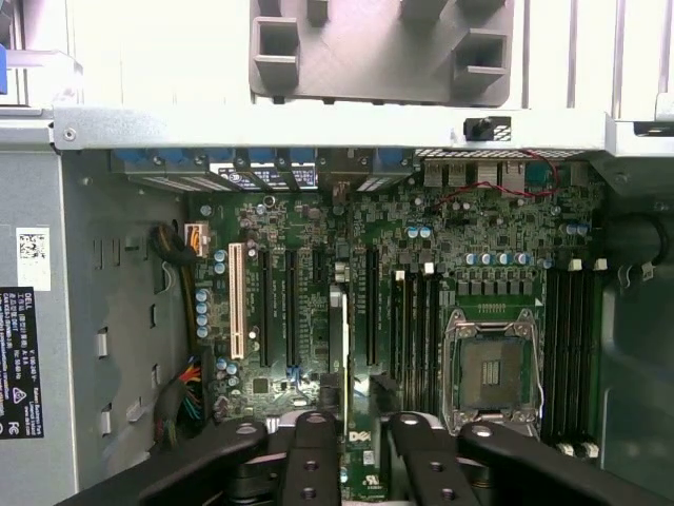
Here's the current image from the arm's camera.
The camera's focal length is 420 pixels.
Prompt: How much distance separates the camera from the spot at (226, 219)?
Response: 314 mm.

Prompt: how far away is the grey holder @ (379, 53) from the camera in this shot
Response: 325 mm.

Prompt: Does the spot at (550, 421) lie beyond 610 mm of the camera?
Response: No.

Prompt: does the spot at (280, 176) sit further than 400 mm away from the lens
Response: No.

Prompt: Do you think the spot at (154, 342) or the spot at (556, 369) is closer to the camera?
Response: The spot at (154, 342).

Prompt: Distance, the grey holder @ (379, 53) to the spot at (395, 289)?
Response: 186 mm.

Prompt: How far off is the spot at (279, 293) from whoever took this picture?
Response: 319 mm.

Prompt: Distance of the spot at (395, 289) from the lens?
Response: 320 mm.

